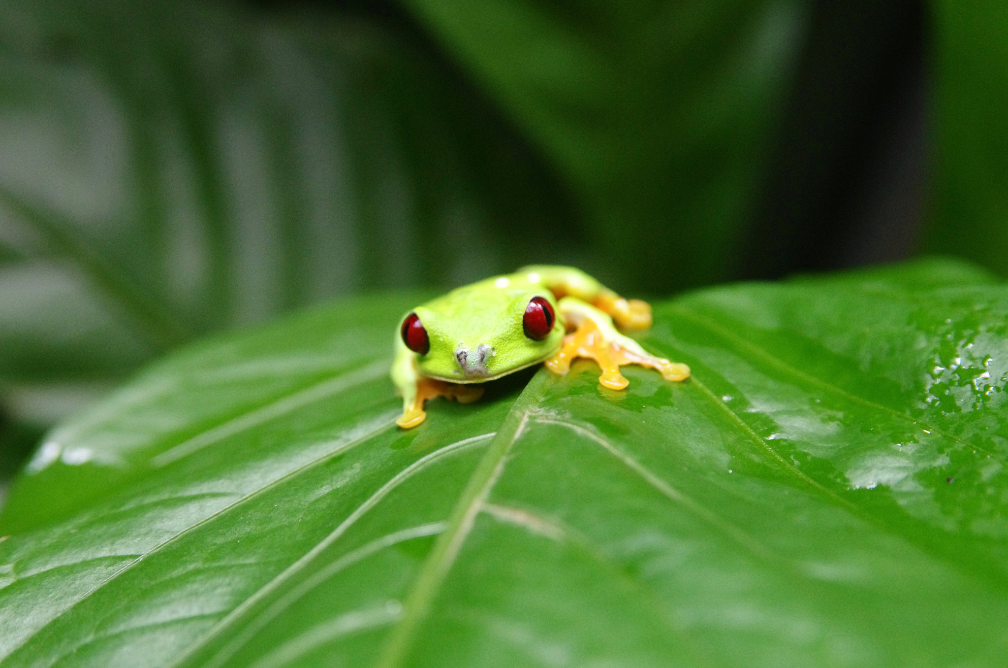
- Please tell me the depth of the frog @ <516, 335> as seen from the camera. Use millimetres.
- 113 millimeters
